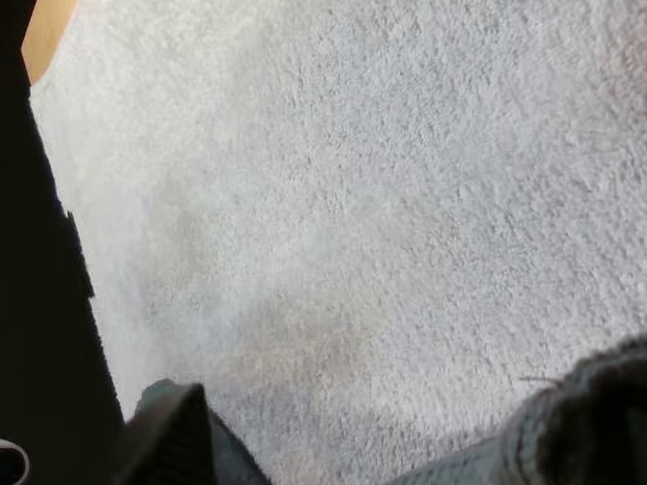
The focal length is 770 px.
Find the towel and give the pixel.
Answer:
(629,441)

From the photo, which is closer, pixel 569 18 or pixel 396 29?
pixel 569 18

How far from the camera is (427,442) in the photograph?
0.310 m

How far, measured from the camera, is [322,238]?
0.340m

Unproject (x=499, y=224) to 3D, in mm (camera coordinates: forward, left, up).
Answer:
(252, -58, 6)

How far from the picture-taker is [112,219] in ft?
1.799

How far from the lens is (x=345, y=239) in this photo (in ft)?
1.068

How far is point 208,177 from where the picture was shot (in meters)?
0.417

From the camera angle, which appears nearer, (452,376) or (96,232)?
(452,376)

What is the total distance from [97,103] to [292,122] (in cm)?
22.9

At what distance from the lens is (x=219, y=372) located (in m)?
0.460

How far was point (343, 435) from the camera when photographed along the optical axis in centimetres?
36.2

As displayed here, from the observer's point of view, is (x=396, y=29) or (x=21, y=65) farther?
(x=21, y=65)

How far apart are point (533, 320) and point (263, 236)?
0.168 meters

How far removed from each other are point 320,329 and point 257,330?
62 millimetres

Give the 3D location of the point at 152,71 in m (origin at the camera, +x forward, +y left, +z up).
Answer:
(0.443, 0.095, 0.095)

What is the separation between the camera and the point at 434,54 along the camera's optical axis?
0.261 meters

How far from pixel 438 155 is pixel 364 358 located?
105mm
